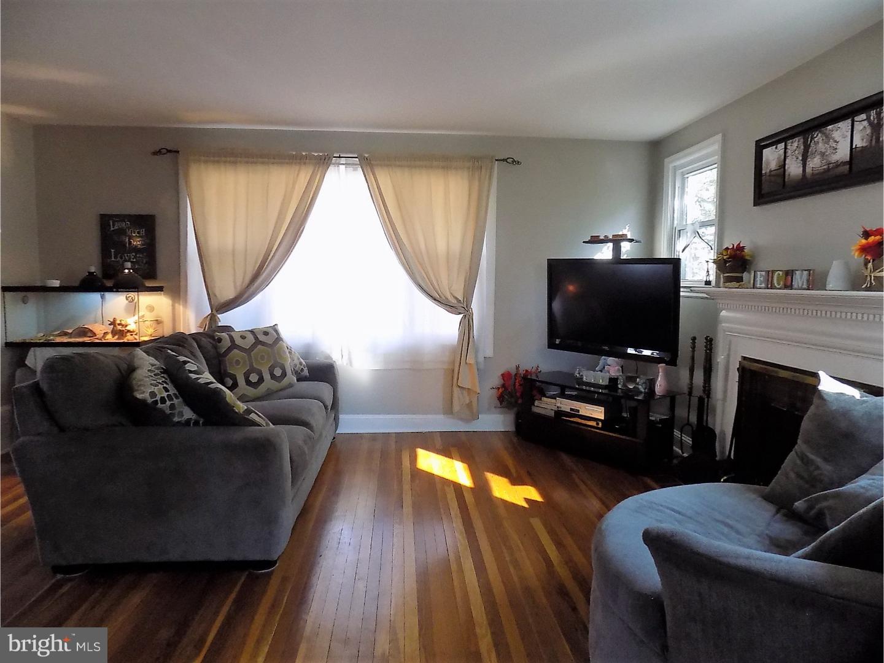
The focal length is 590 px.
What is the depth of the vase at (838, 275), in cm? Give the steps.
Opposite edges: (838, 260), (838, 291)
Actual size ≈ 14.0 cm
Apparent size = 291 - 260 = 31 px
Distance from the camera = focal length * actual size / apparent size = 590 * 14.0 / 31 = 266.5 cm
